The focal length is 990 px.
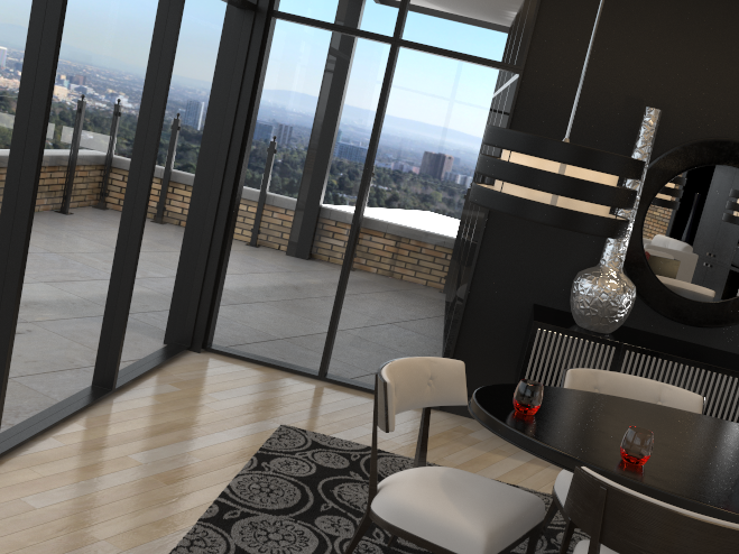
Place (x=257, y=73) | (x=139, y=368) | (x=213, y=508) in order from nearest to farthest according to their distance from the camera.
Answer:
1. (x=213, y=508)
2. (x=139, y=368)
3. (x=257, y=73)

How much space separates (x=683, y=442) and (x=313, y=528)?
1446mm

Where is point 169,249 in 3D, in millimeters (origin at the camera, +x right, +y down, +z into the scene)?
(-1074, -146, 5380)

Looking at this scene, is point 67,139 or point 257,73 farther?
point 257,73

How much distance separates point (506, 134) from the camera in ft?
10.3

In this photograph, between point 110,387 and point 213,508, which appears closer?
point 213,508

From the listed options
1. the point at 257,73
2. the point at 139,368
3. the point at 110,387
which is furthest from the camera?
the point at 257,73

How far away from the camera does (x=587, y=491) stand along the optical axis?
275 cm

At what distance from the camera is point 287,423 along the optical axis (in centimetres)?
508

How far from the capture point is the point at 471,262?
5.79 metres

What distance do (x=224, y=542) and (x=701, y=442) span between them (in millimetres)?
1752

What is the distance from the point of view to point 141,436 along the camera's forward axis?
14.6 feet

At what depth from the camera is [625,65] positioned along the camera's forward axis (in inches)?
217

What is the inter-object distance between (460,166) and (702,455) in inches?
110

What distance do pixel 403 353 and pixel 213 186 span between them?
1.49m

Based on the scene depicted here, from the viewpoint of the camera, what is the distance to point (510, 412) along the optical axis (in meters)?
3.31

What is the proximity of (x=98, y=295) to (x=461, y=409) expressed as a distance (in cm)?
233

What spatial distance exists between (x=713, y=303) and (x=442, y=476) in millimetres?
2725

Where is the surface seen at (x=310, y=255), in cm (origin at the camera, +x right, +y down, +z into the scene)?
(-35, -13, 593)

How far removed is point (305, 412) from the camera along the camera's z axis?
5.32 meters

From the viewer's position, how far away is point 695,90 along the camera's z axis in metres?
5.48

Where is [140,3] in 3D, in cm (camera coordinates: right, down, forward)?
(-97, -116, 430)

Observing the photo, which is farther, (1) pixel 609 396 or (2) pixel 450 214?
(2) pixel 450 214
